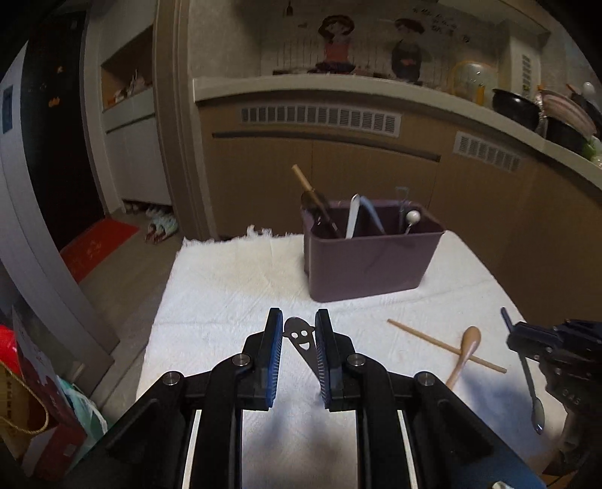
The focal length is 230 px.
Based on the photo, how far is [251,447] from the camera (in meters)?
0.163

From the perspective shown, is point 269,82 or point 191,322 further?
point 269,82

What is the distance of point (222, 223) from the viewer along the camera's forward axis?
44.72 inches

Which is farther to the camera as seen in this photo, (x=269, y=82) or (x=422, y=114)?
(x=269, y=82)

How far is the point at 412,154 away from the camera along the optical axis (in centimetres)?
65.2

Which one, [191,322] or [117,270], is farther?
[117,270]

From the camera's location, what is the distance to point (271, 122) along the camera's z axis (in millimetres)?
745

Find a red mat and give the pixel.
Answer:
[96,246]

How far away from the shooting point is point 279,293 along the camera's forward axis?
0.324m

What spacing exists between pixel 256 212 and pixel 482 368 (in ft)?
3.223

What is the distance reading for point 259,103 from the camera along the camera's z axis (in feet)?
2.327

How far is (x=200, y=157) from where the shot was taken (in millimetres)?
897

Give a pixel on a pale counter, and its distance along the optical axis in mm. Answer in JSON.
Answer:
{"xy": [301, 81], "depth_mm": 597}

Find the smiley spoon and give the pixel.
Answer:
[301,338]

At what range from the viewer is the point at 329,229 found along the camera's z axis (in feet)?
1.011

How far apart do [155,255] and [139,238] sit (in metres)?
0.318

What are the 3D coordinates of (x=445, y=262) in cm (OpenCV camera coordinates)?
(27.7, 1.3, 37.9)

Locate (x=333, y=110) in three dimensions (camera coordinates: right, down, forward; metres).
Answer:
(0.112, -0.481, 0.652)

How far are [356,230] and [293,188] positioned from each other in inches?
24.08

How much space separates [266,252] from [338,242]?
0.580 ft
